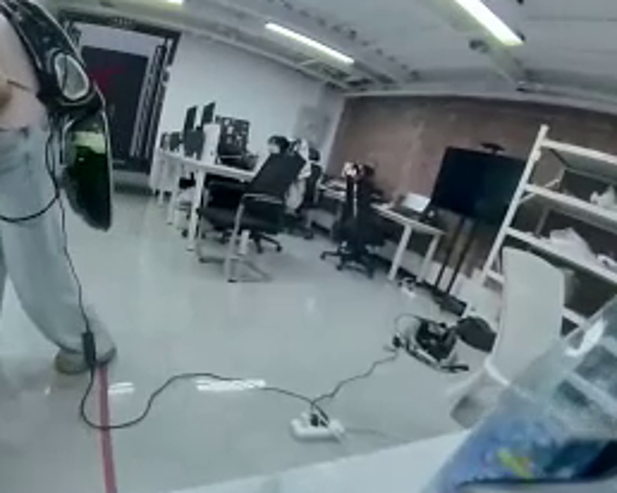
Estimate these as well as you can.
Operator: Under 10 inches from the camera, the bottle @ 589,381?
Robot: Yes
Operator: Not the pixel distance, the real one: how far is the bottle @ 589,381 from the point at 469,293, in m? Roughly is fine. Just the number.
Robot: 3.82
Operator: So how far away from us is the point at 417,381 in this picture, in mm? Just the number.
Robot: 1831
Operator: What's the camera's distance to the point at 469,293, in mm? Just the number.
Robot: 3616
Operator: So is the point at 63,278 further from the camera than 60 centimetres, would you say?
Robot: Yes
